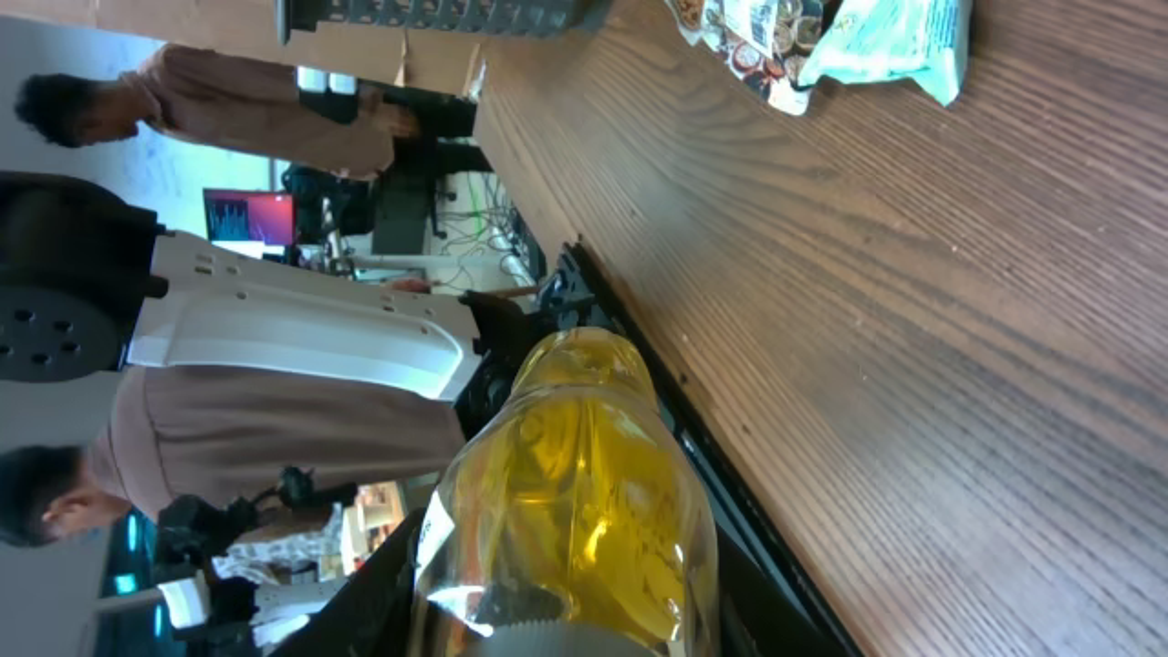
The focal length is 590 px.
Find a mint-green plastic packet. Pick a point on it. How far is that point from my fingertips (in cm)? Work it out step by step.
Where the fingertips would meet: at (577, 543), depth ≈ 9.5 cm
Mint-green plastic packet: at (895, 39), depth ≈ 27.0 cm
Ahead = object depth - fingertip depth = 27.0 - 9.5 = 17.5 cm
Right of the fingertips ≈ 14.6 cm
Down from the fingertips ≈ -16.7 cm
Total distance = √(ahead² + right² + down²) = √(17.5² + 14.6² + (-16.7)²) = 28.3 cm
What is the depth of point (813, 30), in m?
0.315
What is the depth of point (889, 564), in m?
0.312
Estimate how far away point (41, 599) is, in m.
2.655
